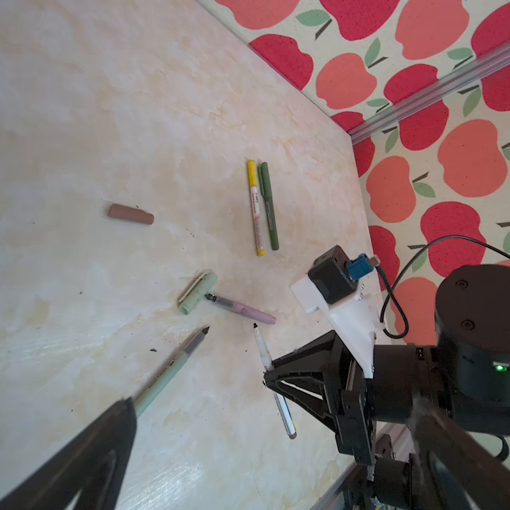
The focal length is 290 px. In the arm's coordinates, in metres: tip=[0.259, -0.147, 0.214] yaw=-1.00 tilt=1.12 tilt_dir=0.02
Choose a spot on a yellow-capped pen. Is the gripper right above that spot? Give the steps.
Yellow-capped pen: at (253, 207)
Spot straight below the gripper: (72, 397)
Gap right in the picture ~ 0.182 m
Gap up in the picture ~ 0.236 m
Picture right, in the arm's axes = (cos(yaw), sin(yaw)) = (cos(-1.00), sin(-1.00)) = (0.540, -0.841)
Picture up, in the arm's axes = (-sin(yaw), cos(yaw)) = (0.841, 0.540)
Move = gap right * picture right + gap up * picture up = 0.182 * (0.540, -0.841) + 0.236 * (0.841, 0.540) = (0.297, -0.026) m
Goal = tip + move = (0.259, -0.147) + (0.297, -0.026) = (0.556, -0.173) m
Length of the move = sqrt(0.297**2 + (-0.026)**2) = 0.298 m
Lined up (within 0.02 m)? 0.298 >= 0.02, so no
